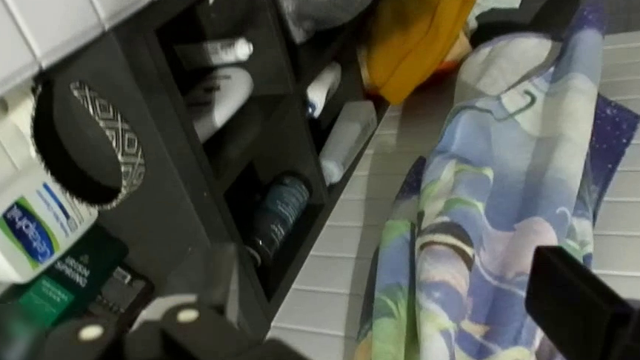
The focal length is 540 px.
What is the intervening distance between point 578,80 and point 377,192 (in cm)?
35.4

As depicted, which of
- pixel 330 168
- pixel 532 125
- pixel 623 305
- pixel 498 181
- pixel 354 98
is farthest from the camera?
pixel 354 98

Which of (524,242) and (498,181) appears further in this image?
(498,181)

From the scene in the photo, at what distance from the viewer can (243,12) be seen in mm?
799

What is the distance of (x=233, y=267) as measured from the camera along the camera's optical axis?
0.139 metres

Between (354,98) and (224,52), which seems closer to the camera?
(224,52)

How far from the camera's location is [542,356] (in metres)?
0.538

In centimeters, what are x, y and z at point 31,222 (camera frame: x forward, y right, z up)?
(59.2, -32.5, -4.8)

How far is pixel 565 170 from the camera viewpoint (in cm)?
69.0

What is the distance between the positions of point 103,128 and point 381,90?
0.691 meters

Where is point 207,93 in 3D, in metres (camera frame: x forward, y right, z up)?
(0.812, -0.170, 0.129)

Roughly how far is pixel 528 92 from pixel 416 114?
0.337m

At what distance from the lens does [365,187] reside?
3.291ft

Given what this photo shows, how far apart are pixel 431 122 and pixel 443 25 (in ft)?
0.627

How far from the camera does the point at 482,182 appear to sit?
65.7 cm

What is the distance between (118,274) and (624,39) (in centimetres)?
114.0

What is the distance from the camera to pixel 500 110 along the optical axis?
2.673 ft

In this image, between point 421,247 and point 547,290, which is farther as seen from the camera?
point 421,247

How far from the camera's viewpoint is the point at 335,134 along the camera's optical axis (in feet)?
3.344

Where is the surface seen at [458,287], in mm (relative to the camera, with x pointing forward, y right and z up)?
(524, 131, -103)

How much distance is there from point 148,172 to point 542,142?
20.61 inches

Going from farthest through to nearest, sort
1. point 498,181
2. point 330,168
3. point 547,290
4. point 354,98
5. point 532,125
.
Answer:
point 354,98, point 330,168, point 532,125, point 498,181, point 547,290

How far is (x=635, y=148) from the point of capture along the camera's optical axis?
2.953 feet
